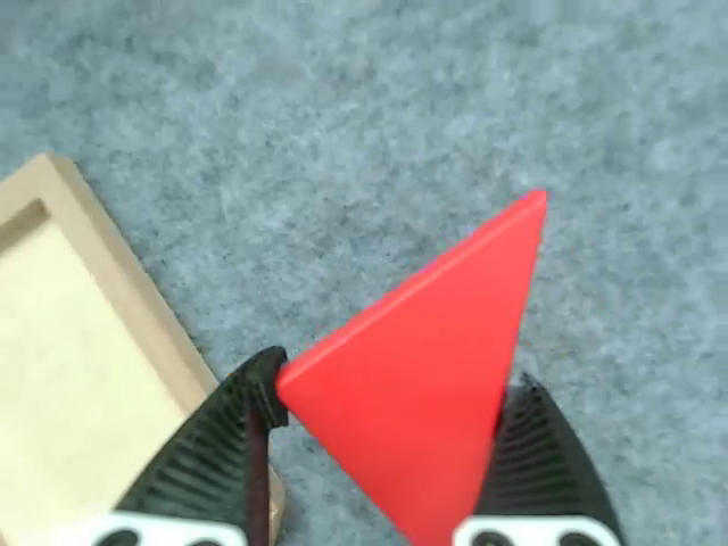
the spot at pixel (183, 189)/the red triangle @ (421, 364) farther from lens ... the spot at pixel (183, 189)
